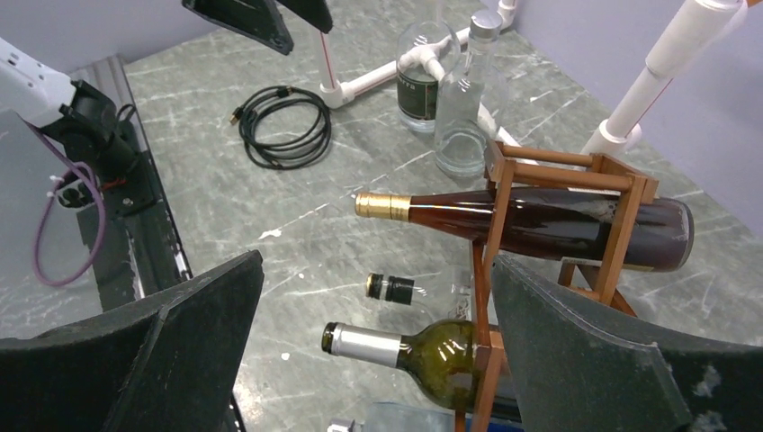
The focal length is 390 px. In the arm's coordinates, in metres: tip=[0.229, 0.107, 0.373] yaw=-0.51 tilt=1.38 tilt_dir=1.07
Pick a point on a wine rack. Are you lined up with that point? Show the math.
Wine rack: pixel (623, 184)
Going straight down, the gripper lands at: (392, 355)
Gap right in the image ≈ 0.194 m
Gap up in the image ≈ 0.122 m
Image right, in the arm's axes = (cos(yaw), sin(yaw)) = (cos(-0.51), sin(-0.51)) = (0.873, -0.488)
Image up, in the arm's axes = (-sin(yaw), cos(yaw)) = (0.488, 0.873)
Move = gap right · image right + gap up · image up = 0.194 · (0.873, -0.488) + 0.122 · (0.488, 0.873) = (0.229, 0.012) m
Goal = tip + move = (0.229, 0.107) + (0.229, 0.012) = (0.458, 0.119) m
Length of the move = √(0.229² + 0.012²) = 0.229 m
Lined up (within 0.02 m)? 0.229 ≥ 0.02, so no
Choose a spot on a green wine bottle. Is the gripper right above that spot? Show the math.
Green wine bottle: pixel (433, 355)
Going straight down, the gripper lands at: (392, 355)
Gap right in the image ≈ 0.034 m
Gap up in the image ≈ -0.001 m
Image right, in the arm's axes = (cos(yaw), sin(yaw)) = (cos(-0.51), sin(-0.51)) = (0.873, -0.488)
Image up, in the arm's axes = (-sin(yaw), cos(yaw)) = (0.488, 0.873)
Move = gap right · image right + gap up · image up = 0.034 · (0.873, -0.488) + (-0.001) · (0.488, 0.873) = (0.029, -0.017) m
Goal = tip + move = (0.229, 0.107) + (0.029, -0.017) = (0.258, 0.090) m
Length of the move = √(0.029² + (-0.017)²) = 0.034 m
Lined up (within 0.02 m)? 0.034 ≥ 0.02, so no
